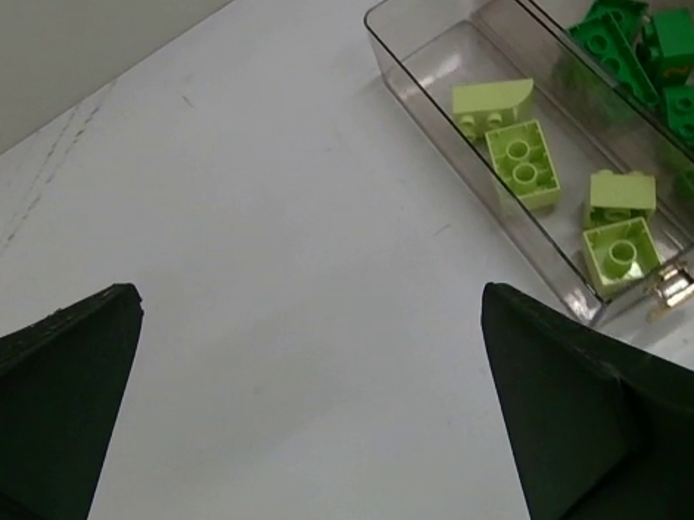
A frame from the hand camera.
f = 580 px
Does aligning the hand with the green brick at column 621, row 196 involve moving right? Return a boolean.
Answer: True
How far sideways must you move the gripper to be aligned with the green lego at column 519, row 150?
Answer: Approximately 0.120 m right.
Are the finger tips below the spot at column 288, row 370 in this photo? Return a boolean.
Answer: False.
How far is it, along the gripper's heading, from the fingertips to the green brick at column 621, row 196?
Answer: The green brick at column 621, row 196 is 0.122 m ahead.
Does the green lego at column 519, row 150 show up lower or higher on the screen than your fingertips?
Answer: The green lego at column 519, row 150 is higher in the picture.
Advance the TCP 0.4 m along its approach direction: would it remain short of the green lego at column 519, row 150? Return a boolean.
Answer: False
